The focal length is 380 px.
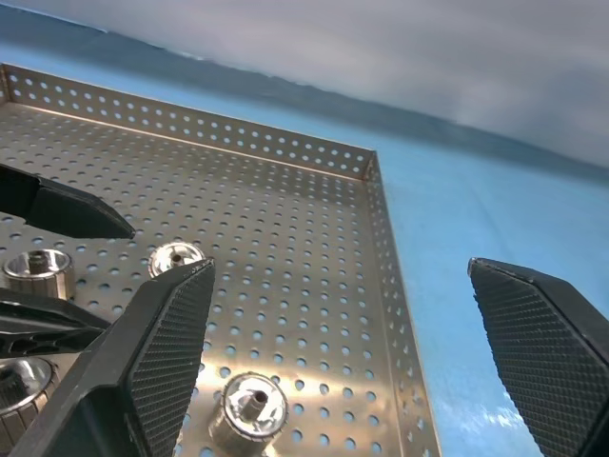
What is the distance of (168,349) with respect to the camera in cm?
7.3

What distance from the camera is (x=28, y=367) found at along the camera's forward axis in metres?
0.17

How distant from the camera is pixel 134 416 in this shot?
61mm

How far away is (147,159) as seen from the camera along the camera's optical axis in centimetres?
37.6

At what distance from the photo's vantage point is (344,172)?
44.5 cm

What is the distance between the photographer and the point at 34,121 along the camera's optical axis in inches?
14.83

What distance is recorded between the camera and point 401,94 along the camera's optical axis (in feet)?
2.23

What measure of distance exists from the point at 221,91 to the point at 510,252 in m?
0.43

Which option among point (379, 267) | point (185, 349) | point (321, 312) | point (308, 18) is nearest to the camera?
point (185, 349)

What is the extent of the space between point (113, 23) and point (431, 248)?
60.6 cm

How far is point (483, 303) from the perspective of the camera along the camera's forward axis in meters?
0.10

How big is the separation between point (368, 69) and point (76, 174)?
19.80 inches

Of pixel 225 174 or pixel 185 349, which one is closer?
pixel 185 349

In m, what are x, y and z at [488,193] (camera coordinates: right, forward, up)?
(0.252, 0.512, 0.045)

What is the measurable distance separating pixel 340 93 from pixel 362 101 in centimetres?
4.2

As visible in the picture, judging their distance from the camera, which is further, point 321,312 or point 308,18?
point 308,18

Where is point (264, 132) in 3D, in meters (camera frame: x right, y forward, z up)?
(-0.043, 0.415, 0.104)

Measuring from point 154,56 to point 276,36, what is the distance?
0.20 metres

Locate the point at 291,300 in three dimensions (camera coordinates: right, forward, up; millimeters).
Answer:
(-8, 276, -54)

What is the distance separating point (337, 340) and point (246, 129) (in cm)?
25.6

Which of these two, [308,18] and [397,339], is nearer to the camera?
[397,339]

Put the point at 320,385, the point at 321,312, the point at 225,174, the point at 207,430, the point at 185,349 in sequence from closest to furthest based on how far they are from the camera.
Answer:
the point at 185,349 → the point at 207,430 → the point at 320,385 → the point at 321,312 → the point at 225,174

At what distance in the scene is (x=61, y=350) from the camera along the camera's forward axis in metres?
0.16
